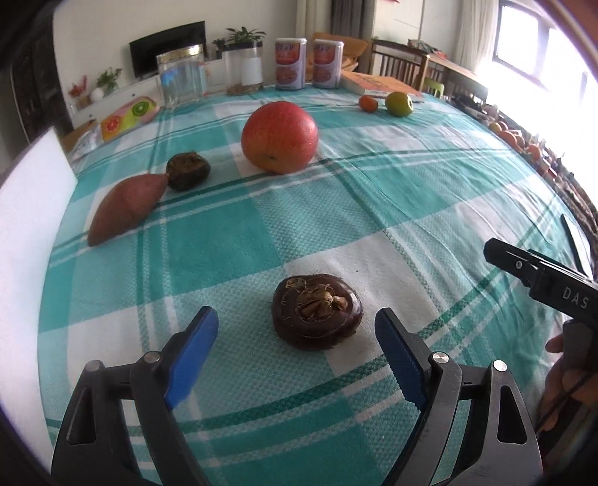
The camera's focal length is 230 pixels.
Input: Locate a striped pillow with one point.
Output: Not in the image.
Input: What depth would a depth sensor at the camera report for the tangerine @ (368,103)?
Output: 0.317 meters.
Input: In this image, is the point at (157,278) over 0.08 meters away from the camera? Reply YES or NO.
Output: YES.
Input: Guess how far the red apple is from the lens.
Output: 0.162 meters.
